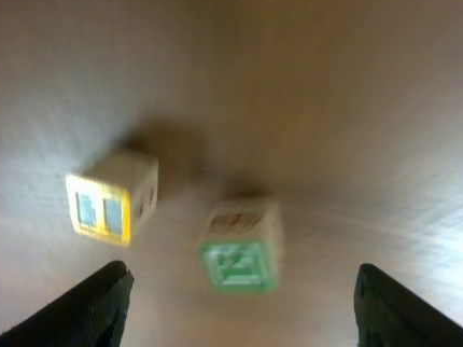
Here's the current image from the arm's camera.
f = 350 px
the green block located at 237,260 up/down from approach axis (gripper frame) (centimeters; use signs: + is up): -3
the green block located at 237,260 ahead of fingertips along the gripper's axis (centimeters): 5
